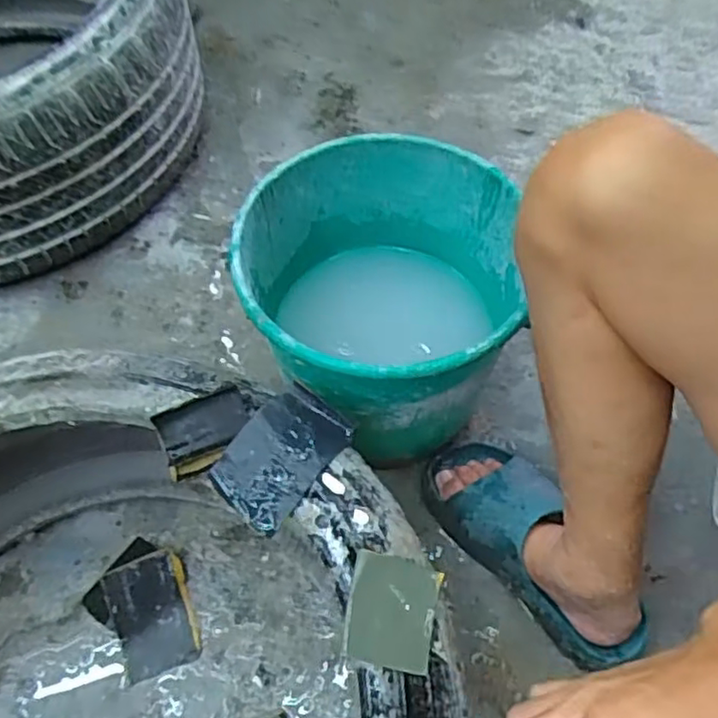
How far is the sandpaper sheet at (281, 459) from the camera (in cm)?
51.5
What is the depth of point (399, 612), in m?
0.44
